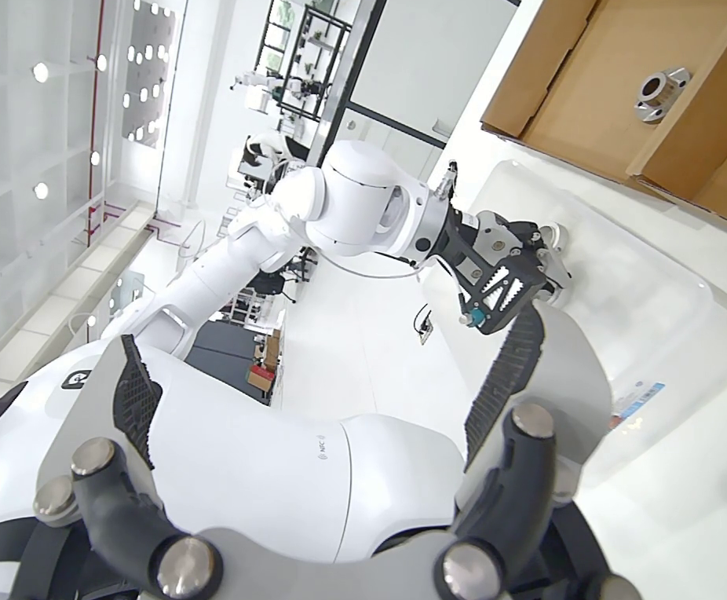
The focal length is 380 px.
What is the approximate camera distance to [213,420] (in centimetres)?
44.1

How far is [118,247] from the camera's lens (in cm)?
629.5

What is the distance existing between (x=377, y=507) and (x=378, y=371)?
222.1 centimetres

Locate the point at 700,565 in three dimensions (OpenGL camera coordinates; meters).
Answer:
(0.238, -0.186, -0.254)

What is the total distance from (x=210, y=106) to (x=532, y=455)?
741.3 cm

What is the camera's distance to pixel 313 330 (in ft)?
14.33

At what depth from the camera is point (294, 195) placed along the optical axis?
382mm

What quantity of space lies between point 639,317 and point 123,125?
7.94m

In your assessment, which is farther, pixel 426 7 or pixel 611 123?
pixel 426 7

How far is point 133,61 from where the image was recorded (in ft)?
19.04

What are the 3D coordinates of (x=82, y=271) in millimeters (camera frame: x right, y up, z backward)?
(-4800, 489, -5956)

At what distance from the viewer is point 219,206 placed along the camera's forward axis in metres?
6.89

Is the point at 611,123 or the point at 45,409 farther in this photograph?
the point at 611,123

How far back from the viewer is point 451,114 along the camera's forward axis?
3.525ft

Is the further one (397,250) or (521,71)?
(521,71)

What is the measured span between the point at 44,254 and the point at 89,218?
112.2 cm

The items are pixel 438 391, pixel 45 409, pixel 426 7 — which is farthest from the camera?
pixel 438 391

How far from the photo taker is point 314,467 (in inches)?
18.12

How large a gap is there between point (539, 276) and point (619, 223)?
0.558ft

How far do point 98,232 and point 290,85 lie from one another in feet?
16.02

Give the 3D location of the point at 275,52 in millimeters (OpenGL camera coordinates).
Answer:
(-1433, 3915, -5892)

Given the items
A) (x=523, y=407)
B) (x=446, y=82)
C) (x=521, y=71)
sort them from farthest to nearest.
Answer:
1. (x=446, y=82)
2. (x=521, y=71)
3. (x=523, y=407)

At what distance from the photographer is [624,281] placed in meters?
0.38
